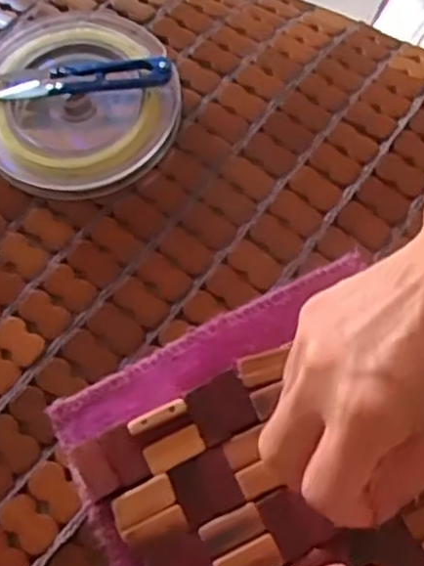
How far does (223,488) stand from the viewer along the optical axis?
0.347 m

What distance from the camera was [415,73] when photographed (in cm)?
43.7

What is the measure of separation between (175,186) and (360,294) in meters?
0.142

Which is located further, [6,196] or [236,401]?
[6,196]

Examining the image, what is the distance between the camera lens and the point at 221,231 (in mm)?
395

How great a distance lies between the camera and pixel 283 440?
302 mm

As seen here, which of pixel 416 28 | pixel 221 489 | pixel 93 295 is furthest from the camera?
pixel 416 28

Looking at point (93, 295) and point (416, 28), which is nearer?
point (93, 295)

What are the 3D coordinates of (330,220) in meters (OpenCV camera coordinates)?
(0.063, -0.034, 0.397)

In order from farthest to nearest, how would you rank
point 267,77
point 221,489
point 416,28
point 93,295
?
point 416,28 > point 267,77 > point 93,295 > point 221,489

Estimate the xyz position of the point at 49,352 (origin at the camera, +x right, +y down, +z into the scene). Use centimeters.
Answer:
(-8.1, 3.4, 37.5)

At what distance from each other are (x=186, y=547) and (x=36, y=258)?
161mm

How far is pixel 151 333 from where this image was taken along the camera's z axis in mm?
379

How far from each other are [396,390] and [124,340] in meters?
0.155

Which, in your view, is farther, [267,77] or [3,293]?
[267,77]

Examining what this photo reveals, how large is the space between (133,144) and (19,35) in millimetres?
109

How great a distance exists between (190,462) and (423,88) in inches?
9.87

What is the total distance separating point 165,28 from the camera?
0.444 meters

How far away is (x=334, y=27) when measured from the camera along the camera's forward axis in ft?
1.511

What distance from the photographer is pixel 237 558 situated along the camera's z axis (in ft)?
1.101

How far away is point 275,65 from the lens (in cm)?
43.2

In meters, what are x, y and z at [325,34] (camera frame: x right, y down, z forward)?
(0.071, -0.155, 0.452)

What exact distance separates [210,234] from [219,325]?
0.167 feet
